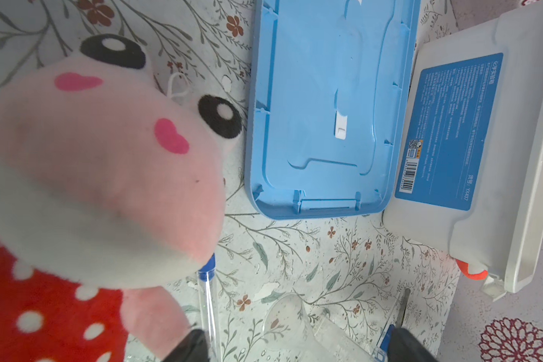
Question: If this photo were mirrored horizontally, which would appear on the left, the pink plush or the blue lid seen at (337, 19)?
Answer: The blue lid

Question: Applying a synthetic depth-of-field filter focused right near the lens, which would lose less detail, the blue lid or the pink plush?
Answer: The pink plush

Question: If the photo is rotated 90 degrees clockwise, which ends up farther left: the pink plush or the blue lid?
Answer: The pink plush

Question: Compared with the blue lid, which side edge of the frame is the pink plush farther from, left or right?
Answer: Right

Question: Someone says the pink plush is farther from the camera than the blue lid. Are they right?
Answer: No

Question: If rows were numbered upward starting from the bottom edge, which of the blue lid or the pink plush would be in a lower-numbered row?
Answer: The pink plush

